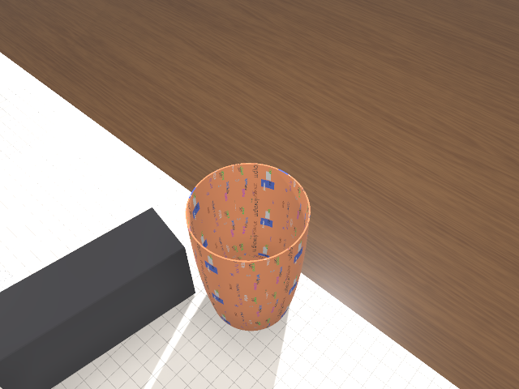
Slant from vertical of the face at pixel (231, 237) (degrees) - 6 degrees
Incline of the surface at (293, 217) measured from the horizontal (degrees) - 88 degrees
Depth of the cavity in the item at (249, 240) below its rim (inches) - 4.9 inches
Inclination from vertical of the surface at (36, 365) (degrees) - 0 degrees
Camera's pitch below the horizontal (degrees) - 51 degrees
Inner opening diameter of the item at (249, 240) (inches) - 3.6 inches
